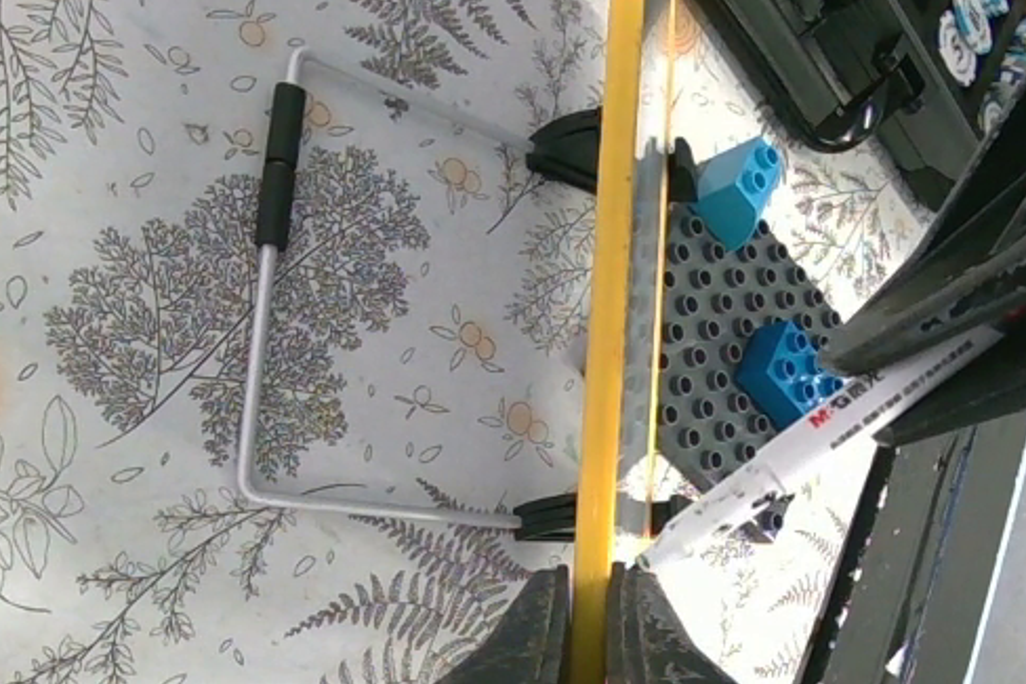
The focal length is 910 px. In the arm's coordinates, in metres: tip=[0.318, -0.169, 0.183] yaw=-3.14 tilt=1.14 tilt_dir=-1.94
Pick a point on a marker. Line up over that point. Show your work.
Marker: pixel (884, 394)
Spot straight below the gripper: (263, 595)
Offset right in the image ≈ 0.043 m
Offset up in the image ≈ 0.035 m
Image right, in the arm's axes = (cos(yaw), sin(yaw)) = (cos(-3.14), sin(-3.14)) = (-1.000, -0.002)
Image up, in the arm's axes = (-sin(yaw), cos(yaw)) = (0.002, -1.000)
Move = offset right × image right + offset up × image up = 0.043 × (-1.000, -0.002) + 0.035 × (0.002, -1.000) = (-0.043, -0.035) m
New position = tip + move = (0.318, -0.169) + (-0.043, -0.035) = (0.275, -0.204) m
Distance to move = √((-0.043)² + (-0.035)²) = 0.055 m
Lined up before the move (within 0.02 m)? 0.055 ≥ 0.02, so no
